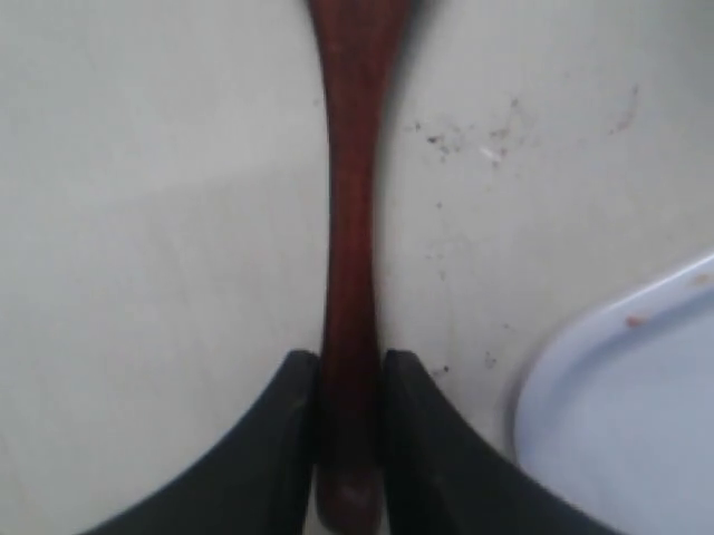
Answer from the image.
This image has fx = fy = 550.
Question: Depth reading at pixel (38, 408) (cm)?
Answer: 12.8 centimetres.

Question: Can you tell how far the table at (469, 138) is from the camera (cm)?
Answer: 9.9 centimetres.

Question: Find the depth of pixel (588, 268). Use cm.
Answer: 10.6 centimetres.

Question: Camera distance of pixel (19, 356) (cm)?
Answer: 12.4 centimetres.

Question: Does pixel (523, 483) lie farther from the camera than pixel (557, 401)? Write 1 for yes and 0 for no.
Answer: 0

